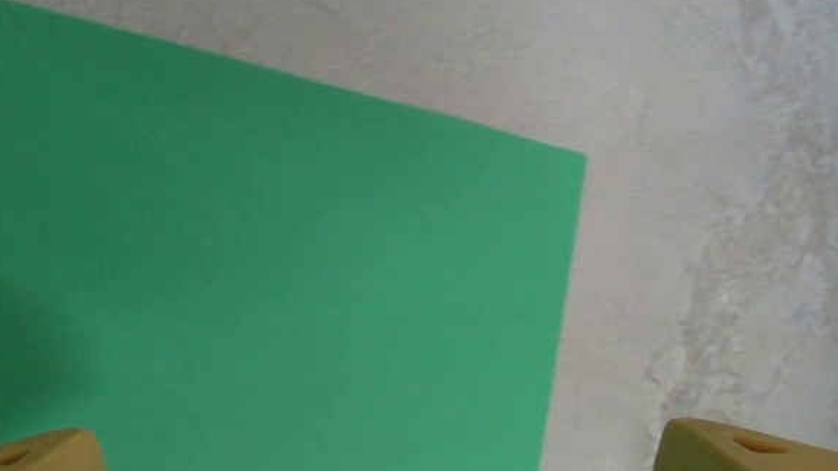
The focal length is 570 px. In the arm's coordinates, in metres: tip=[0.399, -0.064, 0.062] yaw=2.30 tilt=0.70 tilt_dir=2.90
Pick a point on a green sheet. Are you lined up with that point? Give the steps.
Green sheet: at (281, 281)
Spot straight below the gripper: (266, 377)
Gap right in the image ~ 0.004 m
Gap up in the image ~ 0.021 m
Image right, in the arm's axes = (cos(yaw), sin(yaw)) = (cos(2.30), sin(2.30)) = (-0.666, 0.746)
Image up, in the arm's axes = (-sin(yaw), cos(yaw)) = (-0.746, -0.666)
Move = gap right * image right + gap up * image up = 0.004 * (-0.666, 0.746) + 0.021 * (-0.746, -0.666) = (-0.018, -0.011) m
Goal = tip + move = (0.399, -0.064) + (-0.018, -0.011) = (0.381, -0.075) m
Length of the move = sqrt((-0.018)**2 + (-0.011)**2) = 0.021 m
Lined up (within 0.02 m)? 0.021 >= 0.02, so no
